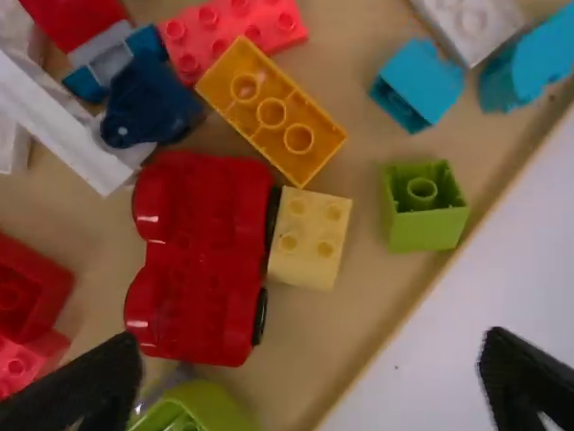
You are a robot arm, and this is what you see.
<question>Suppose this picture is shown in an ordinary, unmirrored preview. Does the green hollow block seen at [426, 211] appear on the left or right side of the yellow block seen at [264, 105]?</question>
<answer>right</answer>
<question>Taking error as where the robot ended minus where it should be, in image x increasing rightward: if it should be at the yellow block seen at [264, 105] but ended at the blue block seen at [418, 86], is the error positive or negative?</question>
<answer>positive</answer>
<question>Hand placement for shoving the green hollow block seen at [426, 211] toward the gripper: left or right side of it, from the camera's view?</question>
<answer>right</answer>
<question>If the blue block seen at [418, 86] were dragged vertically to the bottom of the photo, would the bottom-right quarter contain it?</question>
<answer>yes</answer>
